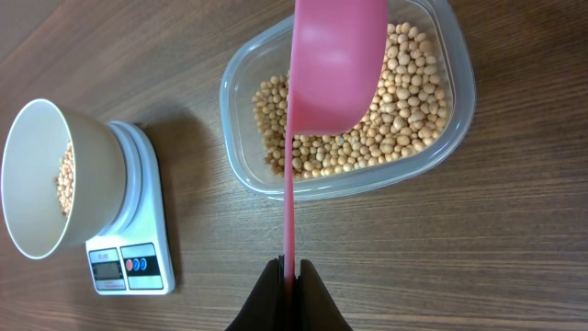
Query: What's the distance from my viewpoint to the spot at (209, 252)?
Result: Around 32.4 centimeters.
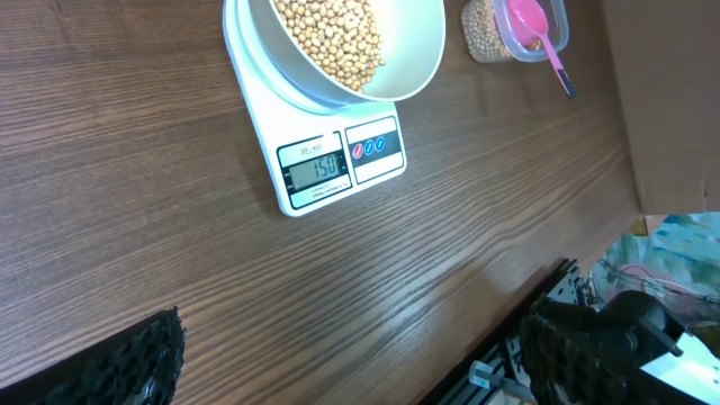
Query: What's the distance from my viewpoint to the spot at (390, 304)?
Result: Around 38.8 centimeters.
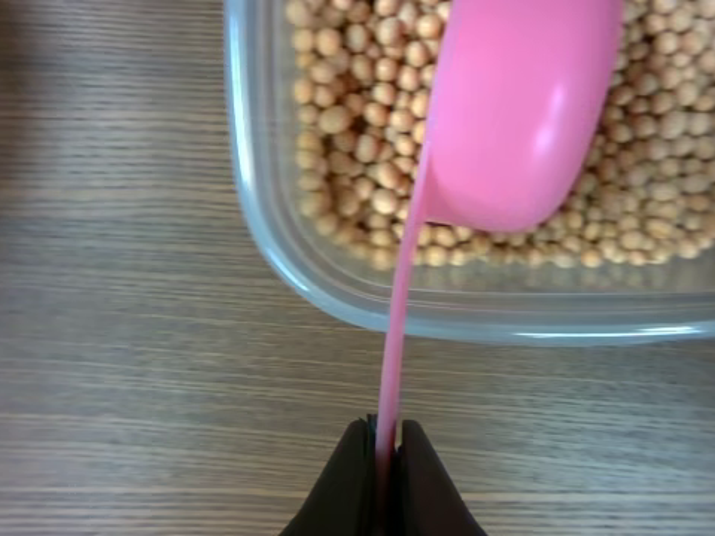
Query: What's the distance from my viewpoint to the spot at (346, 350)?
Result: Around 19.6 centimeters.
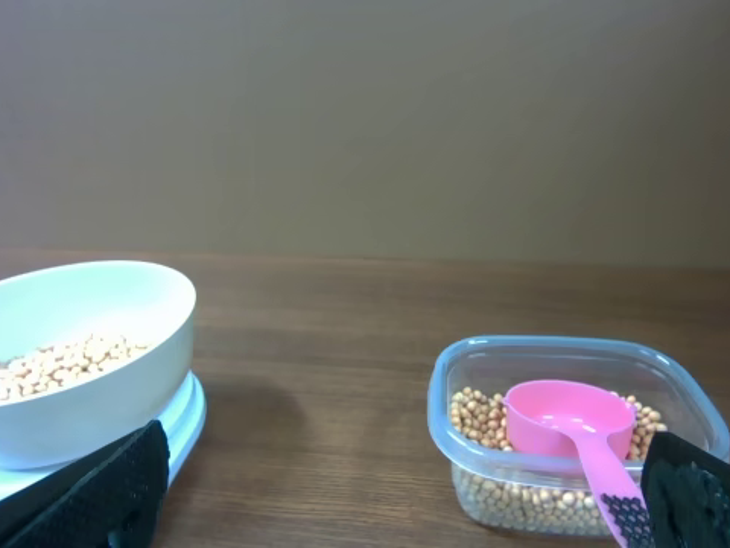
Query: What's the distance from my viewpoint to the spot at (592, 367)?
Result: Around 32.3 centimeters.
